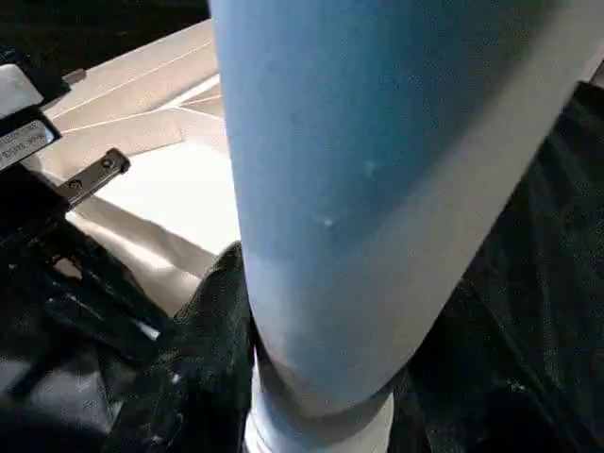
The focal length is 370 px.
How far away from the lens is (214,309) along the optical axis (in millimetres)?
73

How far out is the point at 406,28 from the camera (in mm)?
34

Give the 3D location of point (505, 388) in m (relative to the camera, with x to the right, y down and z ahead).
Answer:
(0.034, 0.027, 0.062)

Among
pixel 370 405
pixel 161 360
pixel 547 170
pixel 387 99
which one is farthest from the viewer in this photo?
pixel 547 170

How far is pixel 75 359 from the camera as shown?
0.206 metres

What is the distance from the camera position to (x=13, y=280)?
0.618 feet

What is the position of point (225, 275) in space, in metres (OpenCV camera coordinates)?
(-0.017, 0.010, 0.082)

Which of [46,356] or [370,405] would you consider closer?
[370,405]

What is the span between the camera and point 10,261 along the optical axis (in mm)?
183

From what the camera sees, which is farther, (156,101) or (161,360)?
(156,101)

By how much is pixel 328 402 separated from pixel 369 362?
0.76 inches

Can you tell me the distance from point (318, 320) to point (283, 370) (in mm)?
23

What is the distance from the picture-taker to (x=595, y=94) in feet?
1.392

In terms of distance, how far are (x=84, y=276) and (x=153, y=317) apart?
43 mm

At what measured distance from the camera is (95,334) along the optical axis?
19.9 centimetres

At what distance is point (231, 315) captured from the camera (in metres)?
0.073

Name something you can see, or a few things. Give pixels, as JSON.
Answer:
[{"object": "white leg", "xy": [377, 189]}]

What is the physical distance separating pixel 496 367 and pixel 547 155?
0.352m
